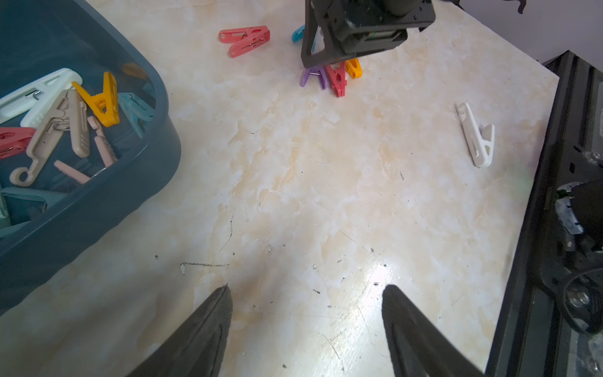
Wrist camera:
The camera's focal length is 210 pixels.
<question>To slide the white clothespin @ (480, 140) until it touches the red clothespin @ (248, 38), which way, left or right, must the white clothespin @ (480, 140) be pushed as seen in the image?</question>
<answer>left</answer>
<question>Rejecting the object shown lower in the frame, which of the red clothespin @ (248, 38) or the white clothespin @ (480, 140) would be chosen?</question>
<answer>the red clothespin</answer>
<question>Would a gripper entering from the left border of the photo reach the white clothespin @ (480, 140) sooner than one entering from the right border?</question>
<answer>no</answer>
